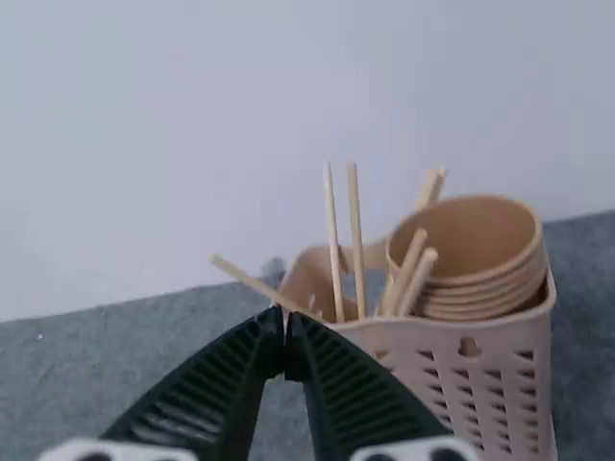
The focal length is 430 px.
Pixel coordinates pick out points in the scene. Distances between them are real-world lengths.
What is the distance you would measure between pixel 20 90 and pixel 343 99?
34.7cm

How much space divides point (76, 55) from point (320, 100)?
249 mm

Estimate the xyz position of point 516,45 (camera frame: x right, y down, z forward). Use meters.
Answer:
(0.173, -0.161, 0.378)

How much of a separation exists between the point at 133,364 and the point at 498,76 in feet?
1.575

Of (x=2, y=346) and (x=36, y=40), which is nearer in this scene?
(x=36, y=40)

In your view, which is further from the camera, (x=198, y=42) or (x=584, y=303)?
(x=198, y=42)

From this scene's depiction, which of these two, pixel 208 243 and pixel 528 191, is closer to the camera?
pixel 528 191

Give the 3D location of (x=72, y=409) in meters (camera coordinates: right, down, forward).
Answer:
(-0.258, 0.189, 0.459)

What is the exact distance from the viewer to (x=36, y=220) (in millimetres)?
572

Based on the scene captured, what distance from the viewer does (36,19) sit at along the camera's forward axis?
0.420 metres

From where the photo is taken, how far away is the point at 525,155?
44.1cm

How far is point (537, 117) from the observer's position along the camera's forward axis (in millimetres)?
415

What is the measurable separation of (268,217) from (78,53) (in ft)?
0.846

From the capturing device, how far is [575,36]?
1.206ft

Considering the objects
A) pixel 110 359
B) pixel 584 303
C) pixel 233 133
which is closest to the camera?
pixel 584 303

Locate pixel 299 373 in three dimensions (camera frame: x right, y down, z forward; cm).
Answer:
(-0.5, 3.7, 11.2)

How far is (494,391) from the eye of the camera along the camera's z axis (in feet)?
0.789

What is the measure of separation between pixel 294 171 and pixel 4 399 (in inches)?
17.17

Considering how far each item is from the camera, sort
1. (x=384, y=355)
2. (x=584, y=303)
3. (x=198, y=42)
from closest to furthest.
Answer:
(x=384, y=355) → (x=584, y=303) → (x=198, y=42)

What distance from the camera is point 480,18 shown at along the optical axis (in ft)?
1.208

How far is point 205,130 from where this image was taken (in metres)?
0.465

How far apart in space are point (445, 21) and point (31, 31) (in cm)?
39.7

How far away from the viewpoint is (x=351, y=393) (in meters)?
0.090
